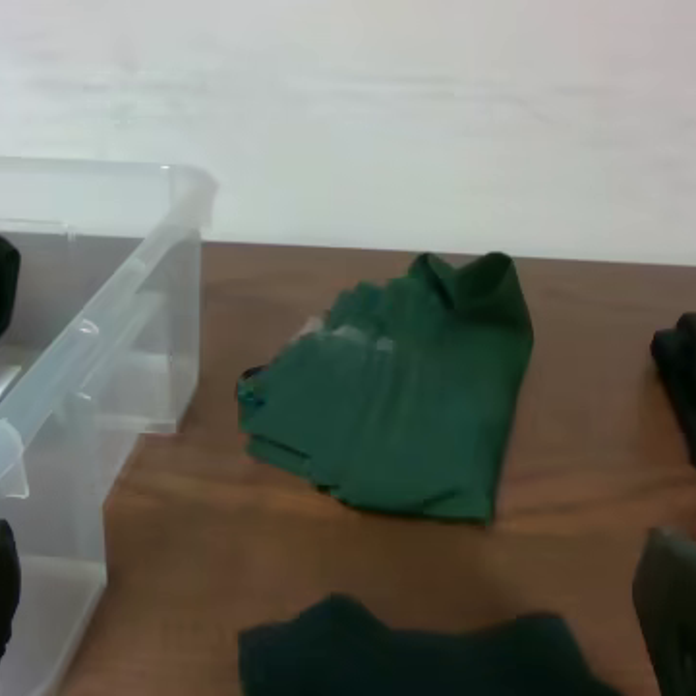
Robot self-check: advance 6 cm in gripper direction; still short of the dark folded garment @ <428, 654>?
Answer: yes
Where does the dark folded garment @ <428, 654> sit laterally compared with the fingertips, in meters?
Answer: Just about 0.041 m to the right.
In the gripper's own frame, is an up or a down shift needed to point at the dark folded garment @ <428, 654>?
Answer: It's down in the gripper's frame.
